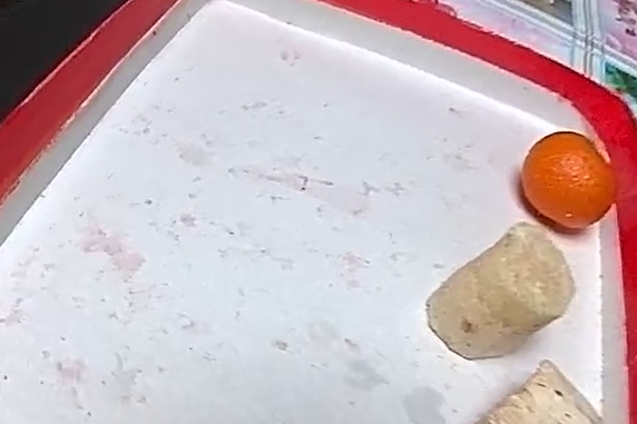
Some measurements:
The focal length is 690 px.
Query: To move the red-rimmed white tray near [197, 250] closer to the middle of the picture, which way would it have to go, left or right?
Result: right
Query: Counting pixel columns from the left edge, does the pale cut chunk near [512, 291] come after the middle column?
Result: yes
